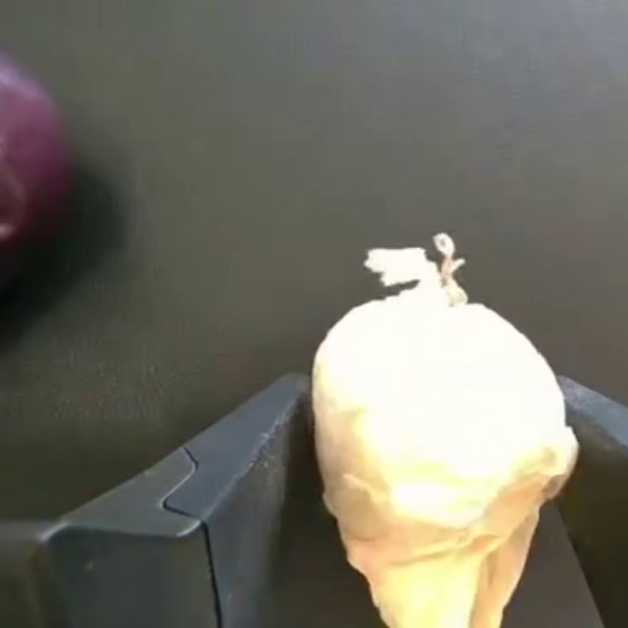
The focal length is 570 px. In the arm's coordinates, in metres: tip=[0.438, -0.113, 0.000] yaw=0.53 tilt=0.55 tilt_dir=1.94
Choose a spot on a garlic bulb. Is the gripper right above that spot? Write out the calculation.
Garlic bulb: pixel (436, 443)
Spot straight below the gripper: (440, 413)
Gap right in the picture: about -0.006 m
Gap up in the picture: about -0.004 m
Picture right, in the arm's axes = (cos(yaw), sin(yaw)) = (cos(0.53), sin(0.53)) = (0.863, 0.506)
Picture up, in the arm's axes = (-sin(yaw), cos(yaw)) = (-0.506, 0.863)
Move = gap right * picture right + gap up * picture up = -0.006 * (0.863, 0.506) + (-0.004) * (-0.506, 0.863) = (-0.003, -0.006) m
New position = tip + move = (0.438, -0.113) + (-0.003, -0.006) = (0.435, -0.119) m
Length of the move = sqrt((-0.003)^2 + (-0.006)^2) = 0.007 m
Lined up (within 0.02 m)? 0.007 < 0.02, so yes
